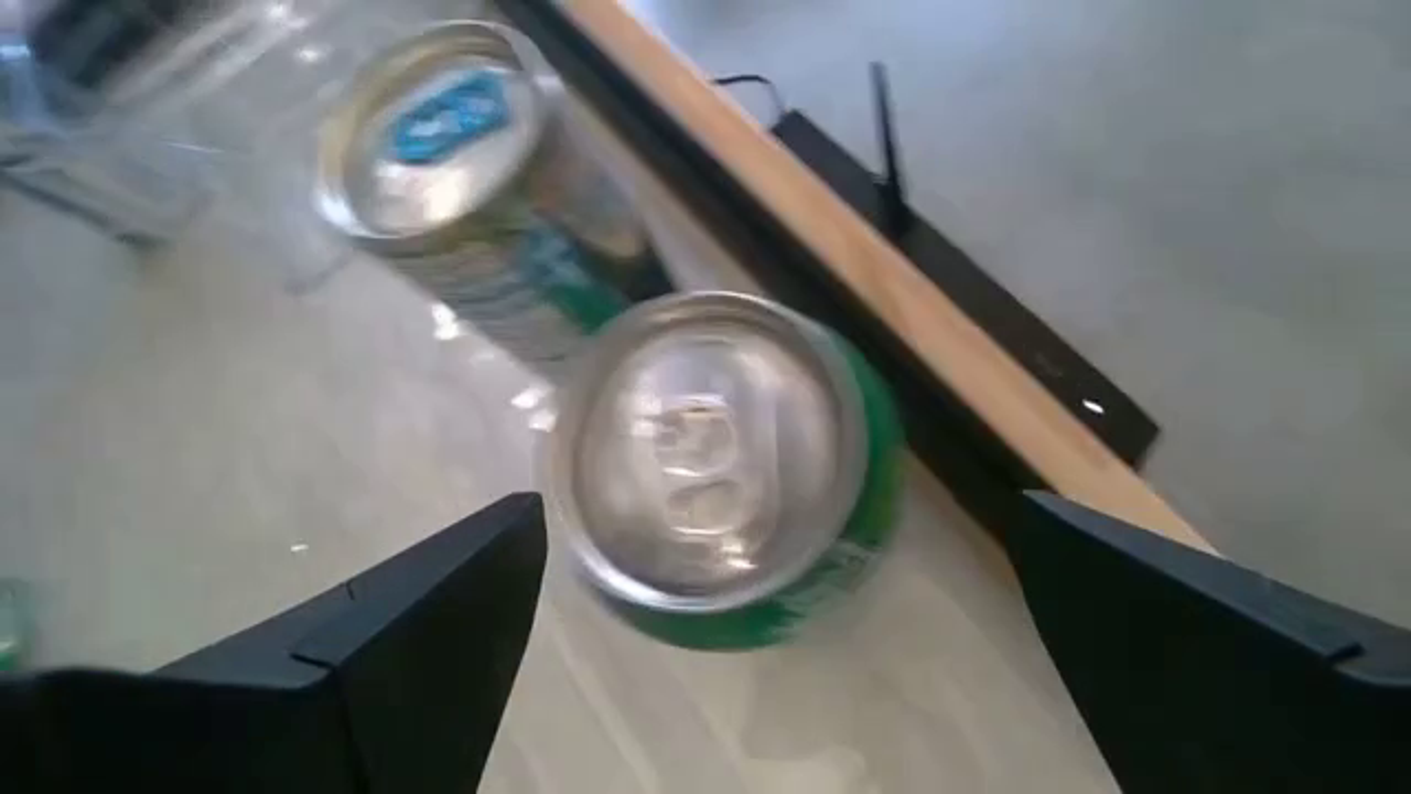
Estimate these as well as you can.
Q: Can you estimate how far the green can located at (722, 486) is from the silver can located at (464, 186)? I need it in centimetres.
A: Approximately 7.4 cm
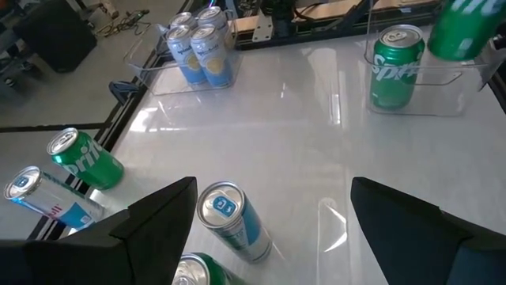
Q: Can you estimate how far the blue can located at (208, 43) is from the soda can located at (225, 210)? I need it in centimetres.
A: Approximately 38.0 cm
